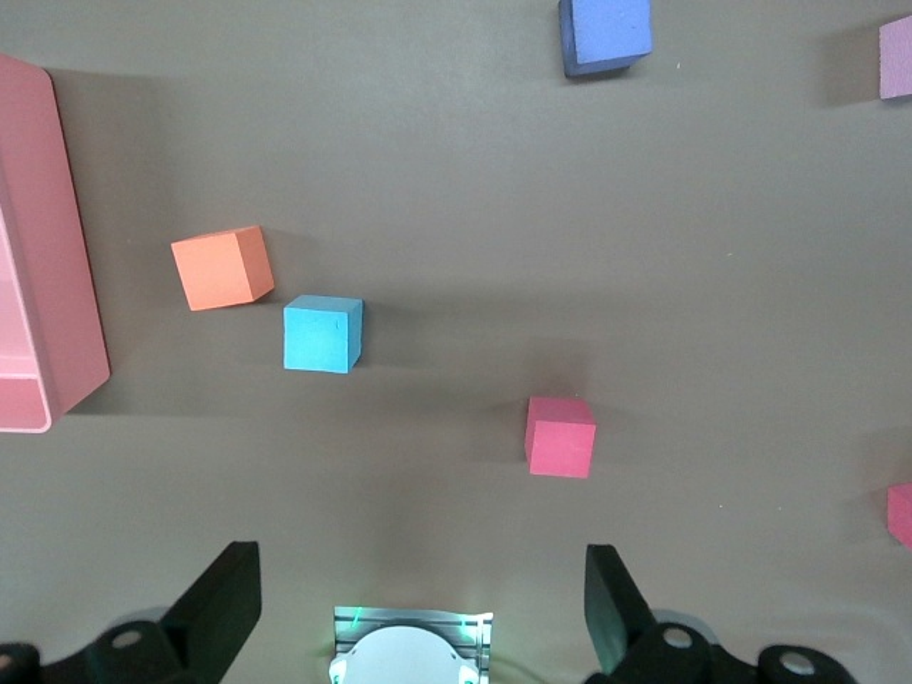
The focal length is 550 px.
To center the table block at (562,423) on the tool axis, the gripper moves 107 millimetres right and 42 millimetres down.
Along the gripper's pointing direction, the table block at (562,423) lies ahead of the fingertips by 364 millimetres.
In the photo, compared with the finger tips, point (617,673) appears lower.
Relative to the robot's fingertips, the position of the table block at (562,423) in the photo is higher.
